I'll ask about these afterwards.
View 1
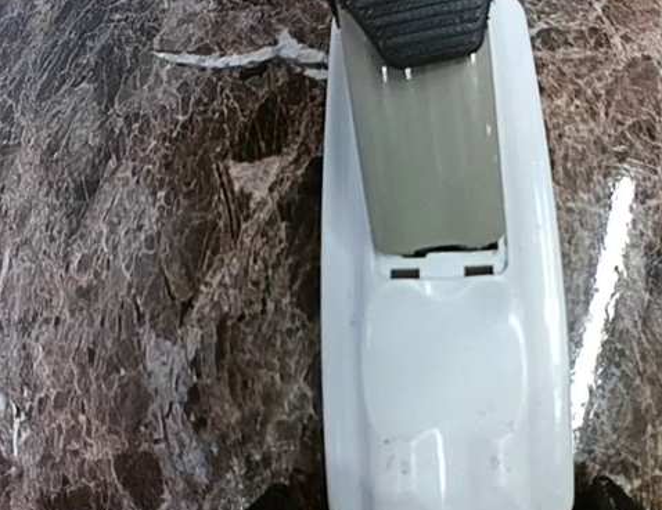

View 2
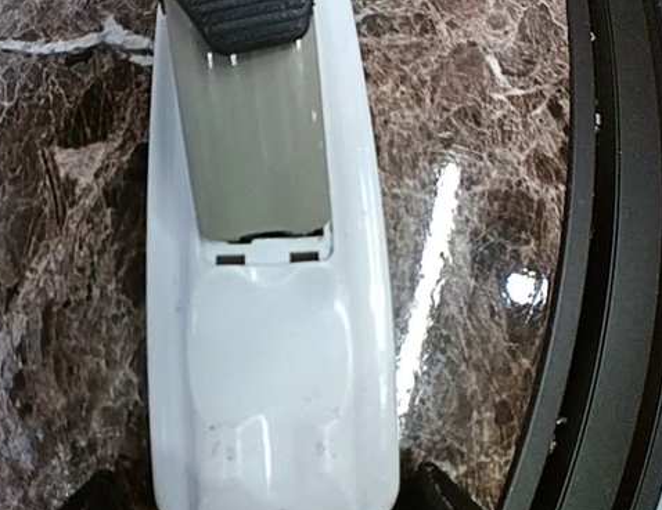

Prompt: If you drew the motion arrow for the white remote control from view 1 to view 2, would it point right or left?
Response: left

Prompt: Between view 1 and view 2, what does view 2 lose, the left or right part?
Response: left

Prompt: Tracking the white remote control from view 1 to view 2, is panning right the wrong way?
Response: yes

